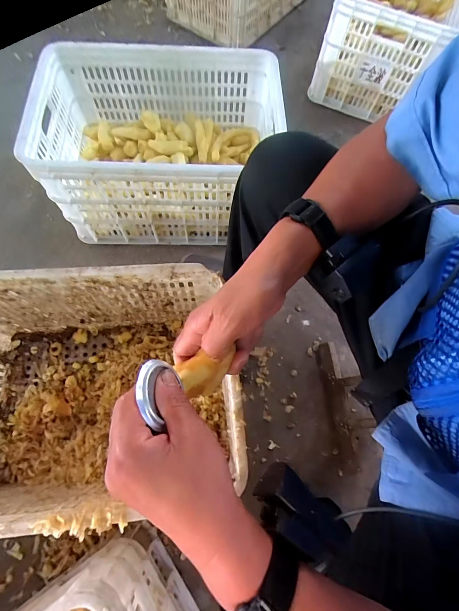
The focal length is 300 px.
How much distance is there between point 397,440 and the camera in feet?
1.068

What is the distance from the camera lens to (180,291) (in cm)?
58.1

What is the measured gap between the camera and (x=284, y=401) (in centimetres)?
73.0

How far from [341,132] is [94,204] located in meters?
1.011

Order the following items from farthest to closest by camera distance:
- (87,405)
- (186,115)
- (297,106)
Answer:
(297,106) → (186,115) → (87,405)

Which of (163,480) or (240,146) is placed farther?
(240,146)

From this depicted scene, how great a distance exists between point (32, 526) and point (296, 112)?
1258 mm

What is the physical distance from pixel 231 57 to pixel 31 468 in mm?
967

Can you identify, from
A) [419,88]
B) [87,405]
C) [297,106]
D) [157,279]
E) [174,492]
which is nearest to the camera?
[174,492]

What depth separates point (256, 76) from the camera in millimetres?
726

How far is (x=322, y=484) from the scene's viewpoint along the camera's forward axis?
66.4 centimetres

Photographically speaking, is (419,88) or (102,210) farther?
(102,210)

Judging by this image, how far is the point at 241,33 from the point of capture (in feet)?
3.445

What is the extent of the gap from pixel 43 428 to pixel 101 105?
2.614 feet

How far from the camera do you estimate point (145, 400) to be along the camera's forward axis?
23.9cm

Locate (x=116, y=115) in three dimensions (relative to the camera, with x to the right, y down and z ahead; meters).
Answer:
(-0.303, -0.510, 0.813)

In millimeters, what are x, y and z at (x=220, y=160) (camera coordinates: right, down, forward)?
(-24, -381, 796)

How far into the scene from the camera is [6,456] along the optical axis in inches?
24.90

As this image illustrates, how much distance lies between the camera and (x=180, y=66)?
0.718 metres

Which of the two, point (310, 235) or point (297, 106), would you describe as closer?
point (310, 235)

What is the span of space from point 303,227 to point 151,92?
0.735 m

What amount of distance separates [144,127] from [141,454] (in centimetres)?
80.9

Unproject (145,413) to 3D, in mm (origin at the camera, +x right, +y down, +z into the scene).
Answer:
(-66, 84, 236)
